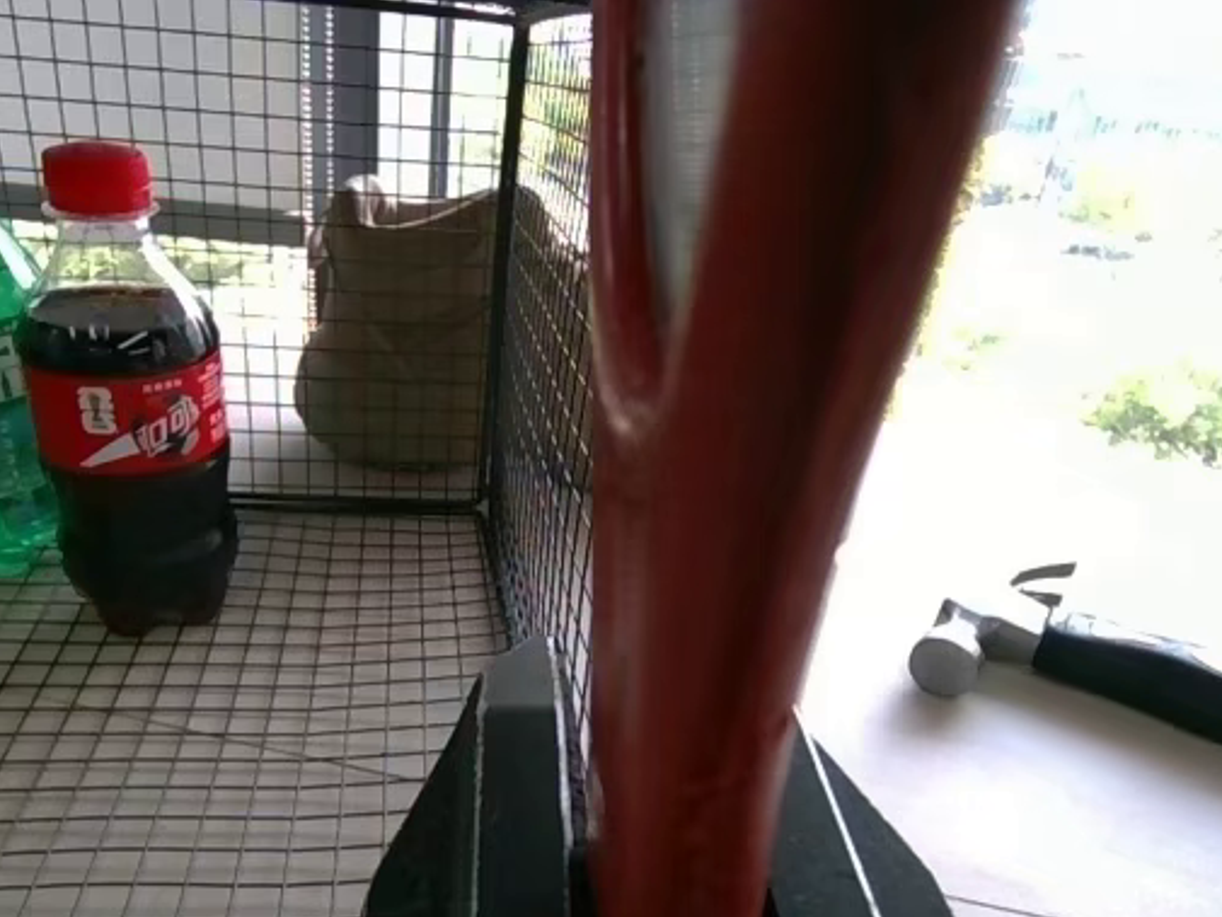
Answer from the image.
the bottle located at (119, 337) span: 14.9 centimetres.
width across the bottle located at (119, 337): 5.5 centimetres.
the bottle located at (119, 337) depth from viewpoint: 27.7 centimetres.
